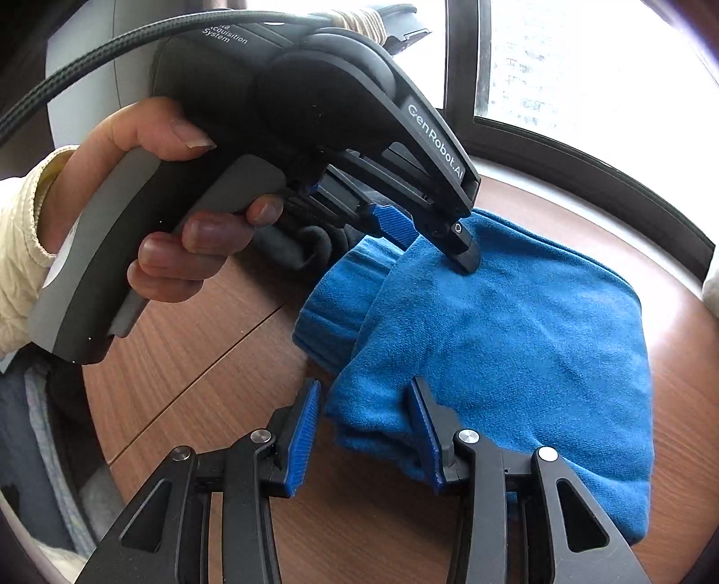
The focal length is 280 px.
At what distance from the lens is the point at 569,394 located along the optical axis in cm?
9.6

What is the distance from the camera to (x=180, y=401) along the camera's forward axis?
0.160 m

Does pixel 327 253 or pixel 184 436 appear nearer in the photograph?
pixel 184 436

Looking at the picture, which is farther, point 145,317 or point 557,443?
point 145,317

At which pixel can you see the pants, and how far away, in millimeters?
(517, 324), 123 millimeters

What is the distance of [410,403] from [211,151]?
0.116 meters

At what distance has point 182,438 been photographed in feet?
0.464

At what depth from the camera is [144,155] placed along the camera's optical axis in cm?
6.3

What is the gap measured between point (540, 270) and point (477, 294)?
4.7cm

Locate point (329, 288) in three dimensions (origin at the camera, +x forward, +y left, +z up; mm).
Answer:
(153, 18, 10)

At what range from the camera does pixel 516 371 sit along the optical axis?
4.28 inches

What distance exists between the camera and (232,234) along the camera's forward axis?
88 millimetres

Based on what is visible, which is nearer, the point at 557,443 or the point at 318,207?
the point at 557,443

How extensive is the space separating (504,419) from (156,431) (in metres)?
0.213

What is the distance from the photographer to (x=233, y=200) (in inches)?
3.31

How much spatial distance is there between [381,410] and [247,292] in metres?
0.176

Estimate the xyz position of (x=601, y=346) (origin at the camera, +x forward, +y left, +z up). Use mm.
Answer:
(103, -123, -20)

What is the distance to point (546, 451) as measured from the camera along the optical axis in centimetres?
6.1
